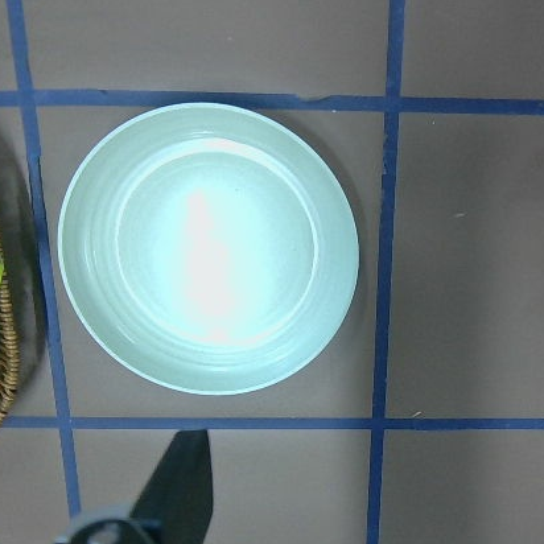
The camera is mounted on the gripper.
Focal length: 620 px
The sideways correction needed to align the end effector with the plate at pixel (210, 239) is 11 cm left.
The approach-axis offset between the TCP and the plate is 27 cm.
